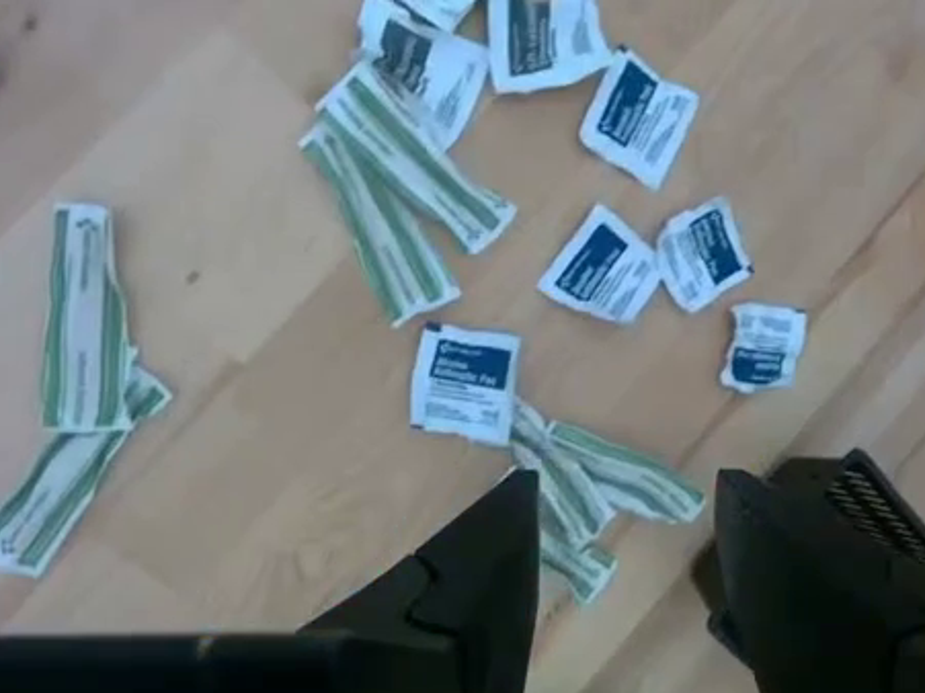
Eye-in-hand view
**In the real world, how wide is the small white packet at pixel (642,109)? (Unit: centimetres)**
Close to 4.6 cm.

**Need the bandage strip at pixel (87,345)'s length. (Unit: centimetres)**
Around 8.6 cm, longest side.

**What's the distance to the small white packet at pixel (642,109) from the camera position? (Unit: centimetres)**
Roughly 30.8 cm from the viewpoint.

